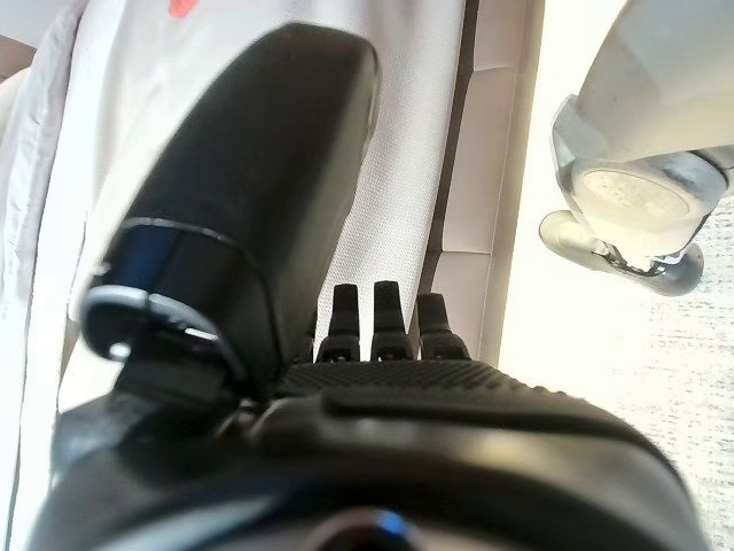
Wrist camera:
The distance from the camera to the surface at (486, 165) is 38.9 centimeters.
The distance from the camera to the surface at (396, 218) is 36.2 centimeters.
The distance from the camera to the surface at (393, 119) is 36.4 centimeters.
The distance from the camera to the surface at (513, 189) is 39.3 centimeters.
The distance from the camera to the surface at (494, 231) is 38.7 centimeters.
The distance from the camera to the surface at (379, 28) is 35.6 centimeters.
